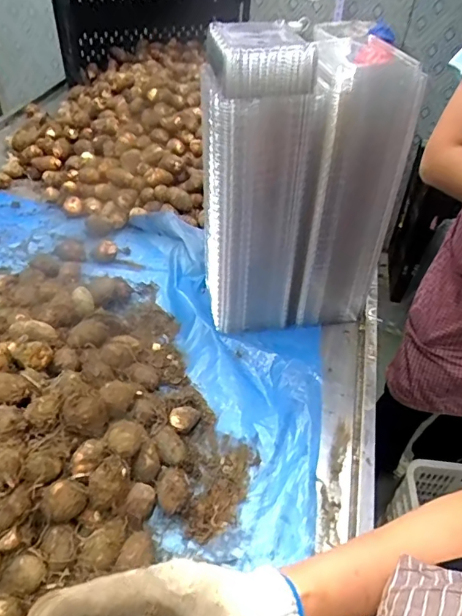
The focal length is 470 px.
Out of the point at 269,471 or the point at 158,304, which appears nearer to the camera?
the point at 269,471

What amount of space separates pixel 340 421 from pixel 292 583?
36.1cm

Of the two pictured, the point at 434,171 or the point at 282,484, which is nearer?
the point at 282,484

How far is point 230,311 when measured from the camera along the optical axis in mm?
758

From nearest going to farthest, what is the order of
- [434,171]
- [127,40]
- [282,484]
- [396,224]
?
1. [282,484]
2. [434,171]
3. [127,40]
4. [396,224]

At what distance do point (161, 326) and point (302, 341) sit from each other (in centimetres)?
23.8

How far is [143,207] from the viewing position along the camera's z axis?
0.997 m

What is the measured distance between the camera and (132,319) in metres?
0.795

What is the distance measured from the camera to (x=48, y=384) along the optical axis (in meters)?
0.617

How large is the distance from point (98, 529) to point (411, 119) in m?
0.648

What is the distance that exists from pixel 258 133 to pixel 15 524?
52.7 cm

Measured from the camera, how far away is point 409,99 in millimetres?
581

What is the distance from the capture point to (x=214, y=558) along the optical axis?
0.533 m

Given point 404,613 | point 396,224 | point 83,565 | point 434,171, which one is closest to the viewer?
point 404,613

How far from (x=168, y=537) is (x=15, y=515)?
0.172 m

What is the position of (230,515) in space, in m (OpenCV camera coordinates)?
(0.000, 0.249, 0.560)

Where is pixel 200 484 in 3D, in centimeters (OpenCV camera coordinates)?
(-3.9, 22.7, 60.1)

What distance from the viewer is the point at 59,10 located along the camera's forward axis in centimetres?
134.3

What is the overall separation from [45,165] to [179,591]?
3.353ft

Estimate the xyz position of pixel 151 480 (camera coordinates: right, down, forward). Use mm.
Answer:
(-98, 213, 575)

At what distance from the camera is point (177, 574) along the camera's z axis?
11.96 inches

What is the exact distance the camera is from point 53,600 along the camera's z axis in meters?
0.282
